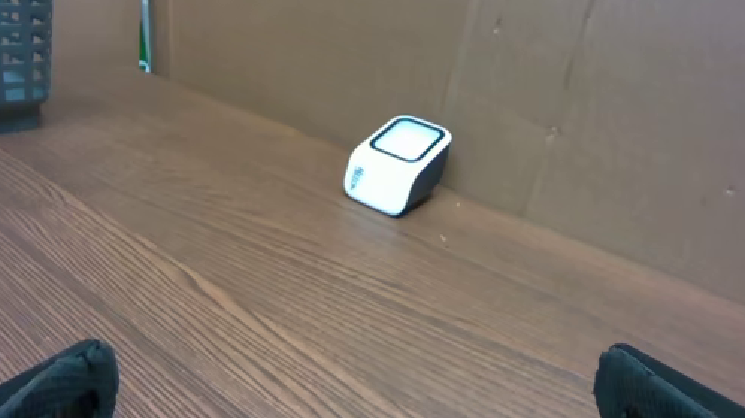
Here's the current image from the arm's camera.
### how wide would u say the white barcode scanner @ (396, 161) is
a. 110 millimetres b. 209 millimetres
a

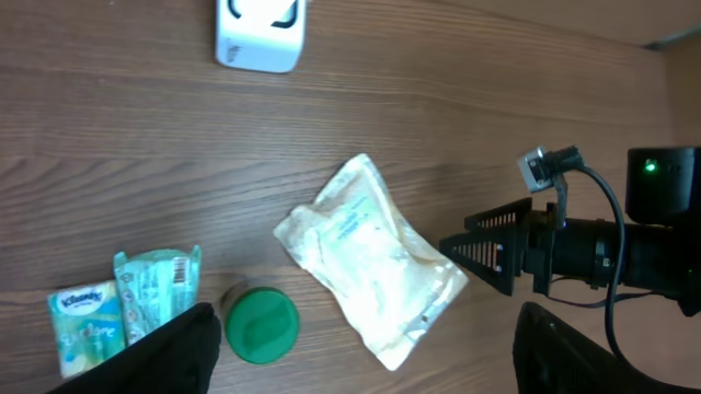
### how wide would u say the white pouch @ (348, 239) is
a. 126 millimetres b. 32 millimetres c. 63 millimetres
a

